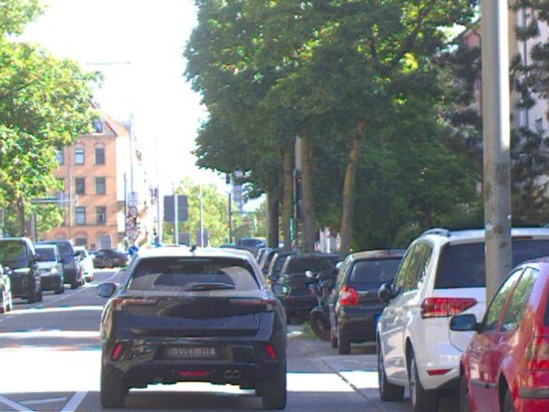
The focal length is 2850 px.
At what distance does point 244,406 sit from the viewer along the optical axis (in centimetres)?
2781

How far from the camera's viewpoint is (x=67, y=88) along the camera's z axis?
250ft

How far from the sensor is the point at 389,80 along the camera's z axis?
47258mm

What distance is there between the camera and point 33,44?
74337 mm

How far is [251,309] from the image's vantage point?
2612 cm

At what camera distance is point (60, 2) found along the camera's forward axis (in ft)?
249

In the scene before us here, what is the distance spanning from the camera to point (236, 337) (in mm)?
25961

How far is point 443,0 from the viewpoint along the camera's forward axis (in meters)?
48.3
